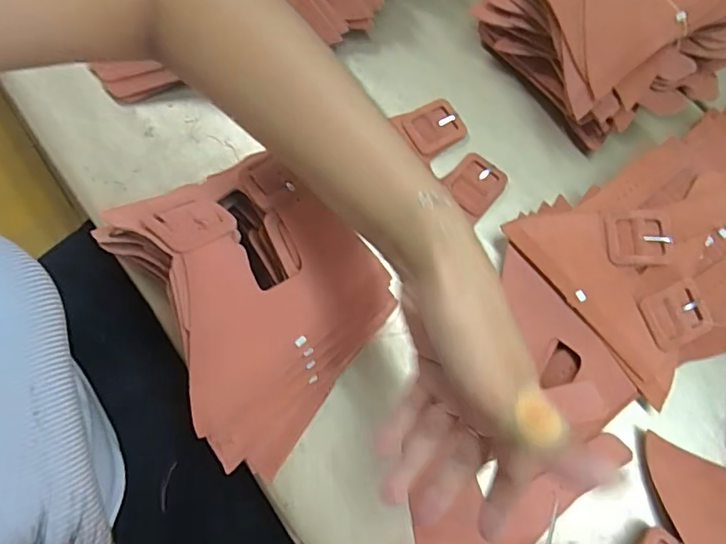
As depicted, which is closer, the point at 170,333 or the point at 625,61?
the point at 625,61

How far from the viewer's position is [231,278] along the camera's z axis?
13.67 inches

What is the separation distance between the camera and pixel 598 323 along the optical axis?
0.411 meters

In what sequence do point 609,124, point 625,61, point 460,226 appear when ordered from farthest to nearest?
1. point 609,124
2. point 625,61
3. point 460,226

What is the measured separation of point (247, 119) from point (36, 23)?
0.091 metres

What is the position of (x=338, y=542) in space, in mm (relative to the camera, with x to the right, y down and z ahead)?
(-17, 201, 410)

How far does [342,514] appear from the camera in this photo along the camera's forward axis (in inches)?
16.41

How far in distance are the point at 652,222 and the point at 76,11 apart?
412 millimetres

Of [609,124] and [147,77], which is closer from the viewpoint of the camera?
[609,124]

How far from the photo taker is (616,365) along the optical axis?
1.340 ft

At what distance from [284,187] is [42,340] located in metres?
0.162

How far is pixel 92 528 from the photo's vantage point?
25.6cm

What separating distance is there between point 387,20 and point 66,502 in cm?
48.2

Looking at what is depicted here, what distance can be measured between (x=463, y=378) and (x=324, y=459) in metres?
0.241

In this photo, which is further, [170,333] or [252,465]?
[170,333]

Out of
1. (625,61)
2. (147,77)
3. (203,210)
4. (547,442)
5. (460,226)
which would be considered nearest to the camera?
(547,442)

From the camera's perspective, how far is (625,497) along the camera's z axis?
0.404 metres

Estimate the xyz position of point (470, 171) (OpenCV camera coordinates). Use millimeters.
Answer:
(101, -94, 478)

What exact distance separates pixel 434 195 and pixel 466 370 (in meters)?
0.078

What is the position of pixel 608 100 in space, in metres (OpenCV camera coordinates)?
(0.201, -0.140, 0.409)

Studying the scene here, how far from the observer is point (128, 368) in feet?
1.569

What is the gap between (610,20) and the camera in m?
0.402

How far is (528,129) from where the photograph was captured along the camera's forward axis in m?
0.491
